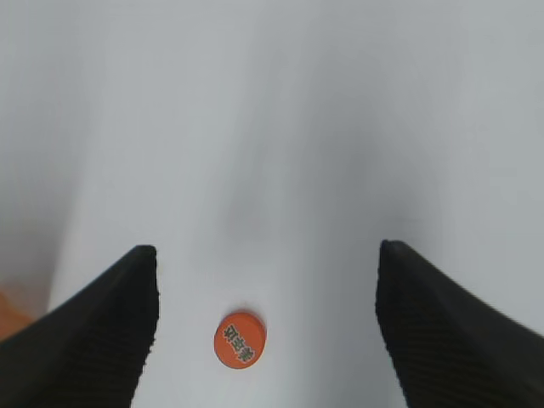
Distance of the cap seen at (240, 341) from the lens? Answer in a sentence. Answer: It's roughly 0.241 metres from the lens.
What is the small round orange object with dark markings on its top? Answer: It appears to be a cap, such as one from a bottle.
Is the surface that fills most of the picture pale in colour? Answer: Yes, the surface is a pale whitish grey.
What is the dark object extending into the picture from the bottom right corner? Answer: A black gripper finger
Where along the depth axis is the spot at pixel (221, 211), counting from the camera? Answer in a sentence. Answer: I'd say 0.261 metres.
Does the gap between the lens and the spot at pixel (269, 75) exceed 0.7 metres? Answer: no
